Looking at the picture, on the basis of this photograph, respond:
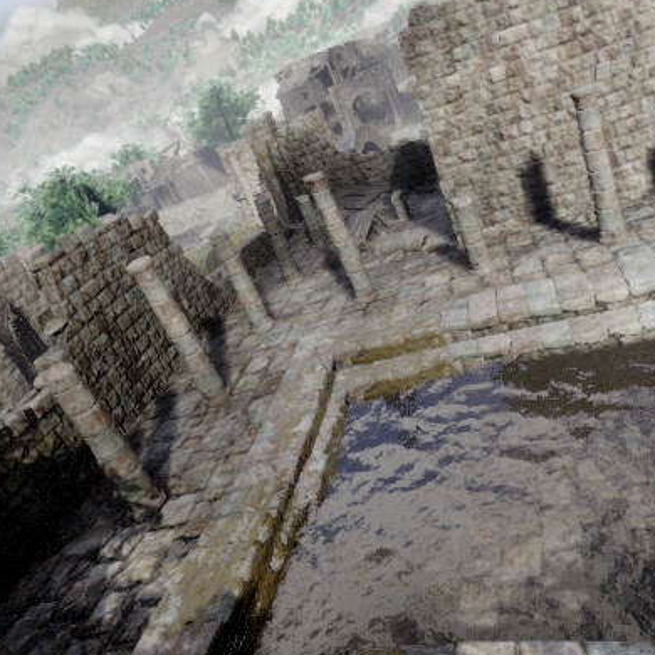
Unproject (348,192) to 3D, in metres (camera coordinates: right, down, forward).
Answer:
(1.14, -6.87, 26.52)

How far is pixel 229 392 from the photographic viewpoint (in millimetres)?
14182

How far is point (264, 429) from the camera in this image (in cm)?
1176

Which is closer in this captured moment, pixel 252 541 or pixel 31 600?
pixel 252 541

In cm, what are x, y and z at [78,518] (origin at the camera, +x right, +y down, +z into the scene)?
(-514, 392, 1228)

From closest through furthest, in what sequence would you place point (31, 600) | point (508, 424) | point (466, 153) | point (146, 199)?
point (508, 424) < point (31, 600) < point (466, 153) < point (146, 199)

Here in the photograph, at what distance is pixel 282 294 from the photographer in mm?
19463

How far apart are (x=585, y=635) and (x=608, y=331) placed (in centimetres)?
624

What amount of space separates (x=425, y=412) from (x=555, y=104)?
9852mm

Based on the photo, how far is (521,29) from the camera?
1345 centimetres

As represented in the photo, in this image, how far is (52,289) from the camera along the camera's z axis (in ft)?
45.3

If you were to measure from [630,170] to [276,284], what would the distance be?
41.9 ft

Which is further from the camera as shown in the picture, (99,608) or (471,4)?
(471,4)

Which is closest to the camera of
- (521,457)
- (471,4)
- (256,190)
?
(521,457)

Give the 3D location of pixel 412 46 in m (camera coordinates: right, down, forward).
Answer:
(2.35, -7.77, 14.05)

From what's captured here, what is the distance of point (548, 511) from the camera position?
7.59 metres

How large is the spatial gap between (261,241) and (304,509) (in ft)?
51.4

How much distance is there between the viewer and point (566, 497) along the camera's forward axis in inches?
301

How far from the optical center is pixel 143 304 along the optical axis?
16.3m

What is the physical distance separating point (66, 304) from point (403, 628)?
35.8ft

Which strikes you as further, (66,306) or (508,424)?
(66,306)

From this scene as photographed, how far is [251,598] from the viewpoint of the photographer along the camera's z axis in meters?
8.40

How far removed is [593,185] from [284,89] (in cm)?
6691
